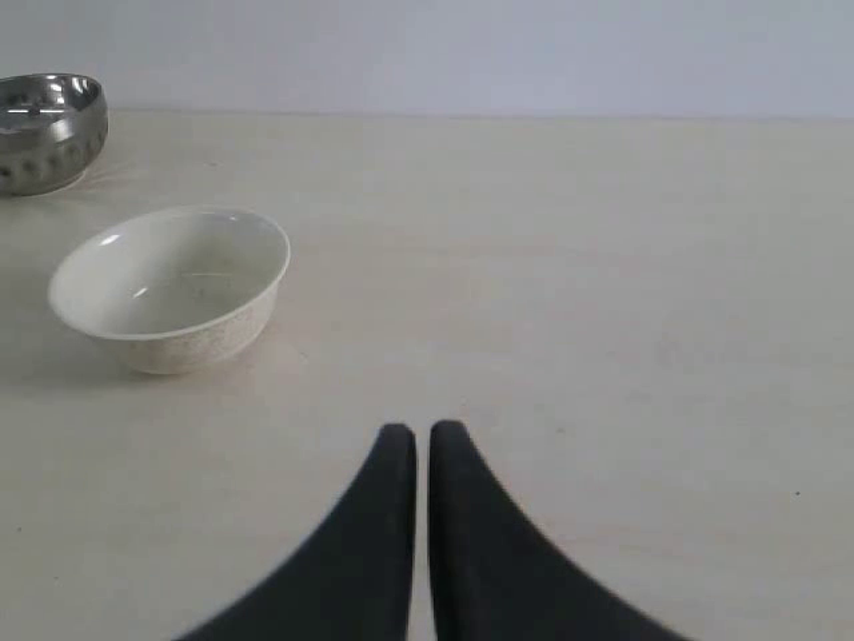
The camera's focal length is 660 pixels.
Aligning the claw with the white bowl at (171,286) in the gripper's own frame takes 16 cm left and 8 cm down.
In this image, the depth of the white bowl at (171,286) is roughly 43 cm.
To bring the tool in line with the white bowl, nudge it left.
